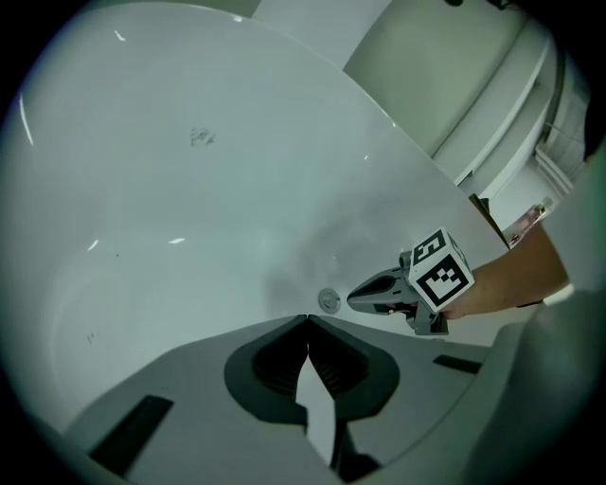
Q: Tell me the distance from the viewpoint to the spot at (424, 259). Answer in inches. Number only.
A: 6
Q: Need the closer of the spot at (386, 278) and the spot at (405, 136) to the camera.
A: spot at (386, 278)
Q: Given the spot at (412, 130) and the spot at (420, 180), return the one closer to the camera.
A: spot at (412, 130)
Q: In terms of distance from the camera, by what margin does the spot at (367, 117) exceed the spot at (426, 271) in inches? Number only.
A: 11
